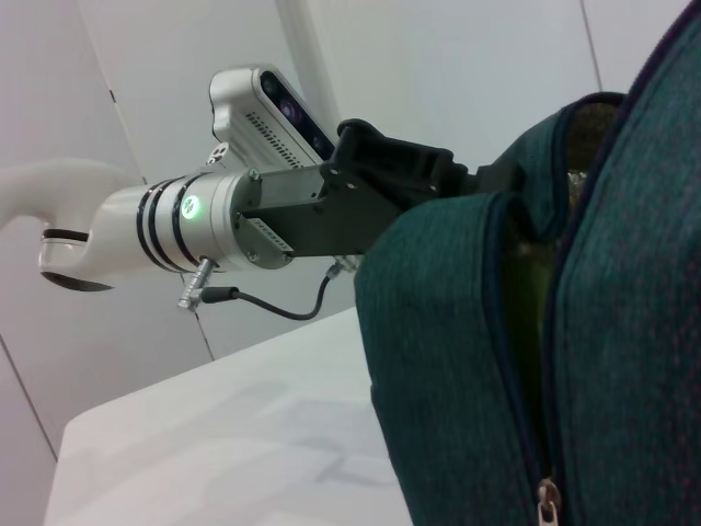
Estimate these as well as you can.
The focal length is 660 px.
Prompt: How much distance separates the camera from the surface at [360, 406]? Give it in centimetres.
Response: approximately 51.8 cm

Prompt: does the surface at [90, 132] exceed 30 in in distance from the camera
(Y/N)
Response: Y

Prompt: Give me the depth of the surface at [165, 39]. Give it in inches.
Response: approximately 49.7 in

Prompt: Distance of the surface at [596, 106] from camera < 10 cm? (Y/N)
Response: N

